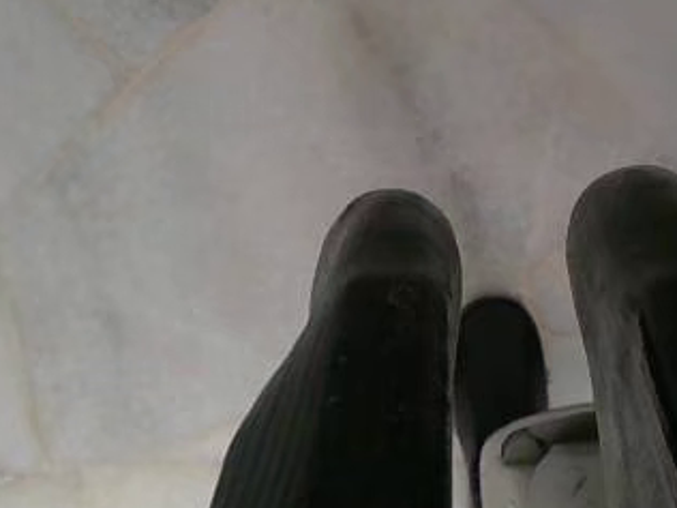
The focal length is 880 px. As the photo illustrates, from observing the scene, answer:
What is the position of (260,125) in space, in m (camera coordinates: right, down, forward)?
(-0.057, -0.095, 0.653)

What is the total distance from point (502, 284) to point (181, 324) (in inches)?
9.43

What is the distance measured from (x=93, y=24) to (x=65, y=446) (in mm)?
314

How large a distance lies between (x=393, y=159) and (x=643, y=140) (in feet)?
0.615

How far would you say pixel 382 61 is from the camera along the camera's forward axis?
2.095 ft

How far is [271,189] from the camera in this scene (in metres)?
0.655

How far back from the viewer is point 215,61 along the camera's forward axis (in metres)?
0.654

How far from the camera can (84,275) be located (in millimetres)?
676

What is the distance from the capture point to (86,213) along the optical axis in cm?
67.4

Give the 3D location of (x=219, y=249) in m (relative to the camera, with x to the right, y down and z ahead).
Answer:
(-0.086, -0.004, 0.663)

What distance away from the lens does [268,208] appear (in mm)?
656

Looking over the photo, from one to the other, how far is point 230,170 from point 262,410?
0.577 meters

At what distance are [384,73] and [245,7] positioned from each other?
4.52 inches

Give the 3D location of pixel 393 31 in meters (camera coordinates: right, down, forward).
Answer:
(0.041, -0.165, 0.636)

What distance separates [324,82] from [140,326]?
22.6cm

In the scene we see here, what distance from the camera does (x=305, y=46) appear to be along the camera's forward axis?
2.116 ft

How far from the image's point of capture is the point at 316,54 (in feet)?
2.114

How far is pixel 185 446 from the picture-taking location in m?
0.675
